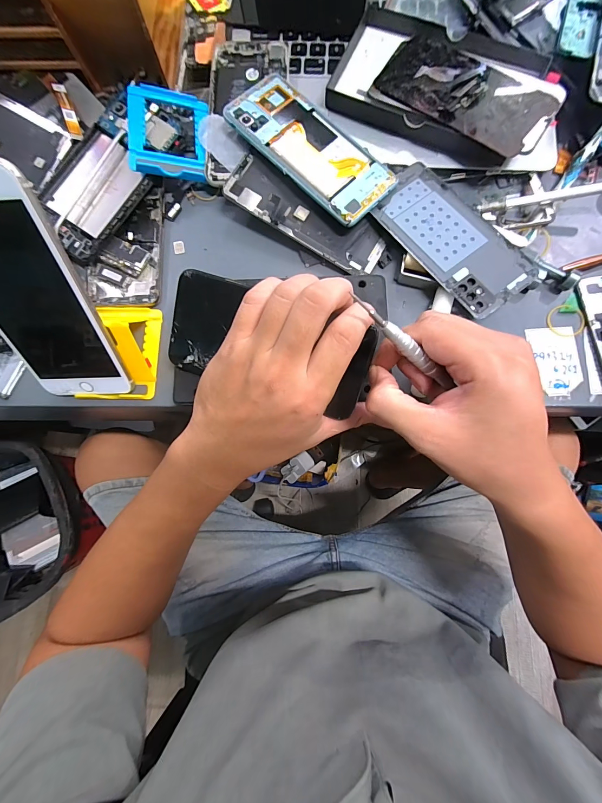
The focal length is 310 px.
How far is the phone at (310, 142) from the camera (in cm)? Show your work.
Edges: (245, 92), (377, 205)
Physical size across the line of sight ≈ 15.5 cm
Apparent size = √((377 - 245)² + (205 - 92)²) = 174 px
Depth = focal length · physical size / apparent size = 310 · 15.5 / 174 = 27.6 cm
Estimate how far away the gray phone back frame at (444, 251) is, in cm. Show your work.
Edges: (398, 176), (519, 294)
Physical size across the line of sight ≈ 14.6 cm
Apparent size = √((519 - 398)² + (294 - 176)²) = 169 px
Depth = focal length · physical size / apparent size = 310 · 14.6 / 169 = 26.8 cm
